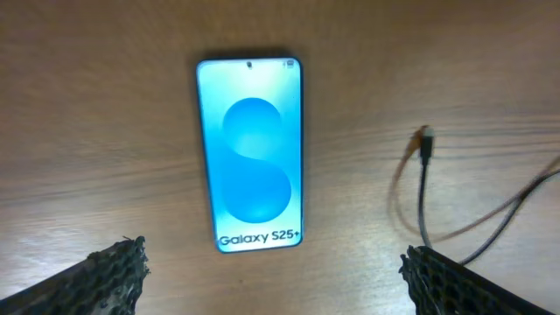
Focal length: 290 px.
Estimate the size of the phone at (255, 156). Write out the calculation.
True size ~ 15.3 cm
Edge pixels: (248, 59), (262, 248)
Size in pixels = sqrt((262 - 248)**2 + (248 - 59)**2) = 190 px
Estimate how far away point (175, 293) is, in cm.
25.7
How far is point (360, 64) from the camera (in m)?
0.21
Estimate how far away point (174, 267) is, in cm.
24.7
